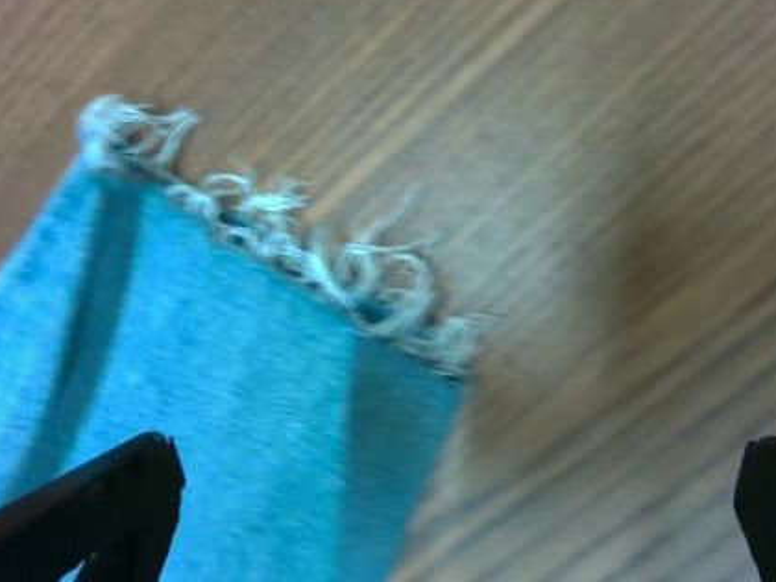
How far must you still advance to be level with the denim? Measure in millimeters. approximately 84 millimetres
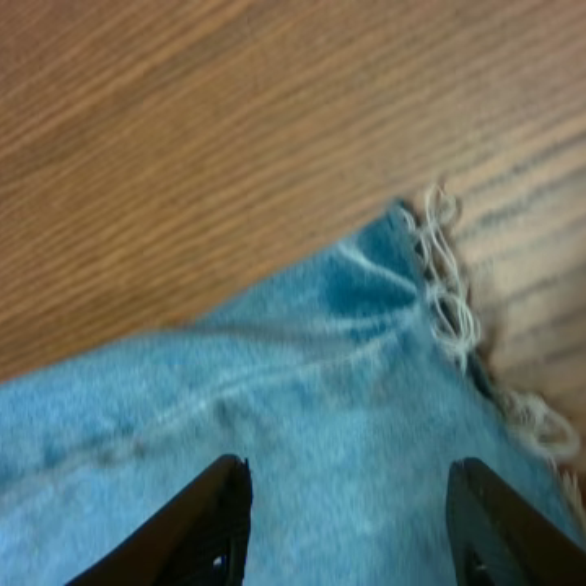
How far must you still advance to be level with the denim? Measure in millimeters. approximately 64 millimetres
